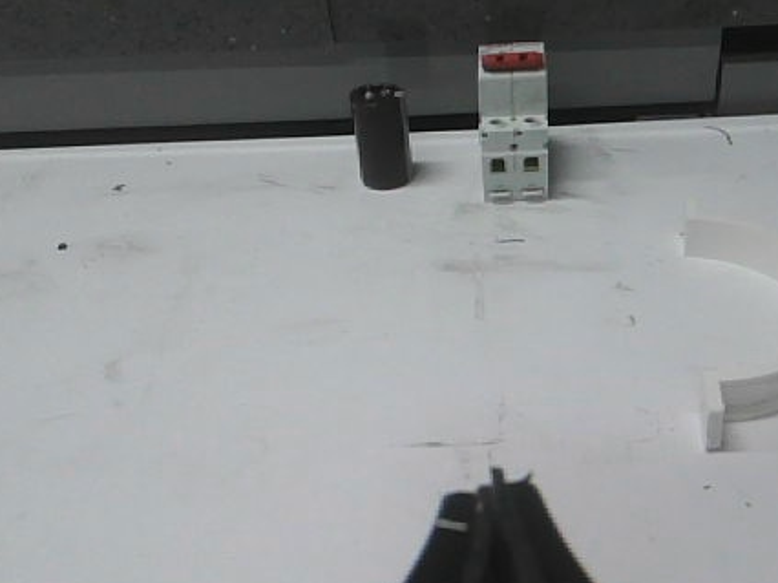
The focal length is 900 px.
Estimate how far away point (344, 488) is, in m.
0.32
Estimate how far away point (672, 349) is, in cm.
37.6
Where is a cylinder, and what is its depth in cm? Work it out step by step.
Pixel: (377, 105)
Endpoints: (376, 85), (388, 189)
Apparent size = √((388 − 376)² + (189 − 85)²) = 105 px
Real size ≈ 5.6 cm
Depth = focal length × real size / apparent size = 900 × 5.6 / 105 = 48.0 cm
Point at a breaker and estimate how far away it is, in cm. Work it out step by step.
Pixel: (514, 81)
Endpoints: (481, 122), (546, 121)
Apparent size = √((546 − 481)² + (122 − 121)²) = 65 px
Real size ≈ 3.4 cm
Depth = focal length × real size / apparent size = 900 × 3.4 / 65 = 47.1 cm
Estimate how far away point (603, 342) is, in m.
0.38
